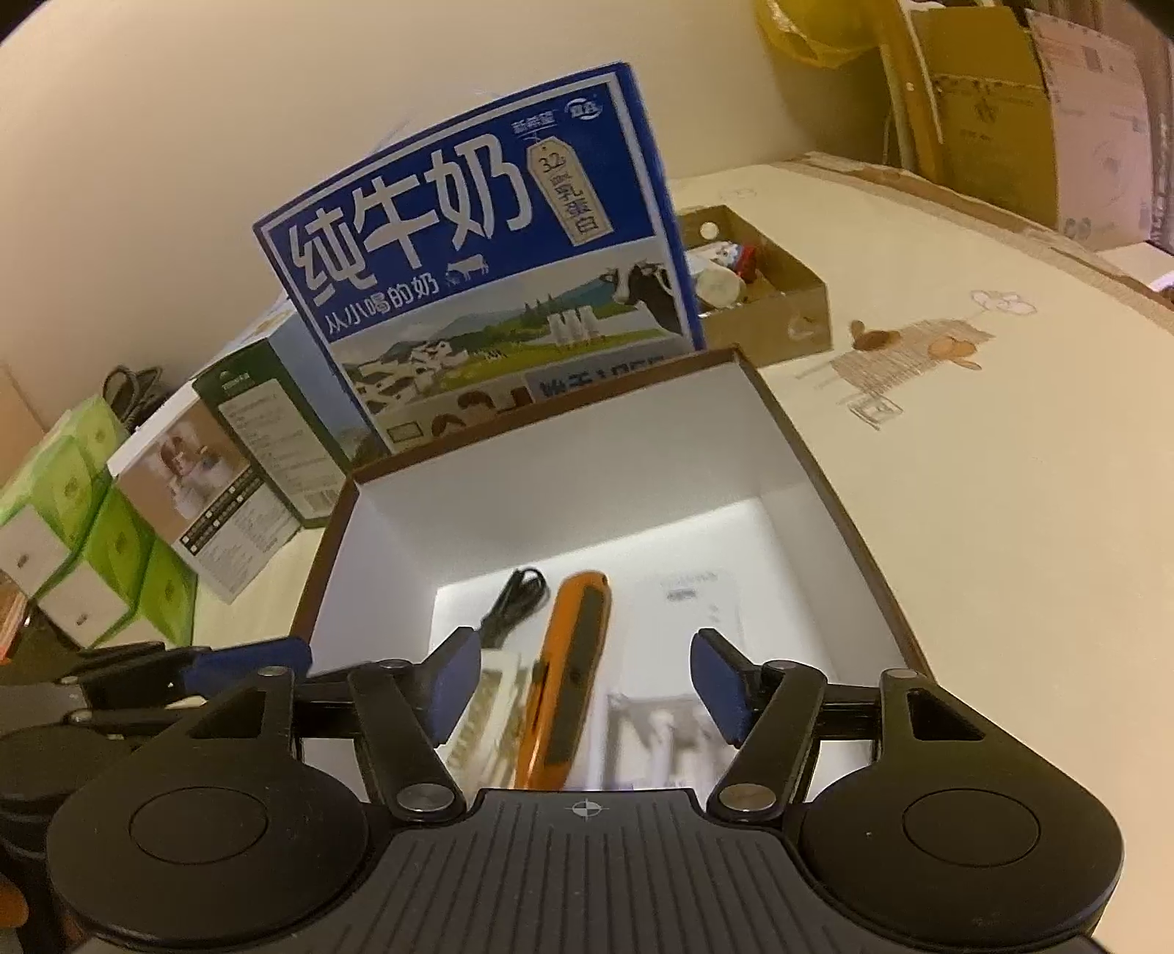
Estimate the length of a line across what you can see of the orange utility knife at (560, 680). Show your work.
Real size ≈ 3.3 cm
Opposite edges: (533, 674), (593, 689)
Size in pixels = √((593 - 533)² + (689 - 674)²) = 62 px
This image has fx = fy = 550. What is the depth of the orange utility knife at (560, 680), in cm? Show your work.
Depth = focal length × real size / size in pixels = 550 × 3.3 / 62 = 29.3 cm
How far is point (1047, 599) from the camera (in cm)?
23.1
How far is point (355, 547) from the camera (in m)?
0.303
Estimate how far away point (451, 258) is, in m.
0.265
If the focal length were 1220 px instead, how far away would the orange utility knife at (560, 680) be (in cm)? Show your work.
Depth = focal length × real size / size in pixels = 1220 × 3.3 / 62 = 64.9 cm
